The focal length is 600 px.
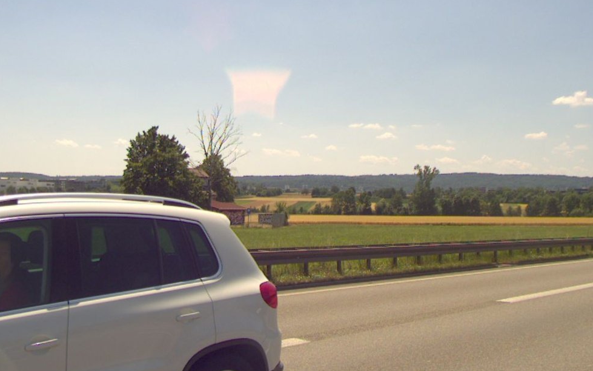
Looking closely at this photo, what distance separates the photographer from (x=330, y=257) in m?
15.1

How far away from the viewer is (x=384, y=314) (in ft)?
32.4

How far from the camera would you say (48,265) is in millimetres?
2895

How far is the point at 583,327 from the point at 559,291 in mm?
4909

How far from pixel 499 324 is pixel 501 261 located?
14.3m

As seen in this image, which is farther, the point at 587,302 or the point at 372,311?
the point at 587,302

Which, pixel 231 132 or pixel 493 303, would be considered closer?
pixel 493 303

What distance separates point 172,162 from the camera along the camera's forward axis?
73674 millimetres

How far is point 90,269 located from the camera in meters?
3.52

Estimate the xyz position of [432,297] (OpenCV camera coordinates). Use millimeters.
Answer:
(2641, 2123, 12259)

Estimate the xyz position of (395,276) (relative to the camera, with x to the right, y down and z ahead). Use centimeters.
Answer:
(262, 236, 1670)

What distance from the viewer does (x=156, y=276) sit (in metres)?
3.42

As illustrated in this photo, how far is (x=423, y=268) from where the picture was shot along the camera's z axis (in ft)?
59.0

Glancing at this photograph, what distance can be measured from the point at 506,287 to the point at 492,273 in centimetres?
375

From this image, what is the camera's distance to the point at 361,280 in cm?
1534

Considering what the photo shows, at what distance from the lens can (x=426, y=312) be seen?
33.3 feet

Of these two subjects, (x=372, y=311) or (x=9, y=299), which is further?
(x=372, y=311)

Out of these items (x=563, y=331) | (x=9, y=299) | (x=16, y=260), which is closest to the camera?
(x=16, y=260)

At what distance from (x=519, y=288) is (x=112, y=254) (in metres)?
12.5

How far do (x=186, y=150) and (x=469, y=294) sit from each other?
6866 centimetres

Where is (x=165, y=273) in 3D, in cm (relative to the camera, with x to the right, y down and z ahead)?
(-79, 51, 351)

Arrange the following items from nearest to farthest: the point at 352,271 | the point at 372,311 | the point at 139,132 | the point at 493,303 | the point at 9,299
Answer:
the point at 9,299 < the point at 372,311 < the point at 493,303 < the point at 352,271 < the point at 139,132

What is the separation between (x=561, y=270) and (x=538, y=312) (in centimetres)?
1010
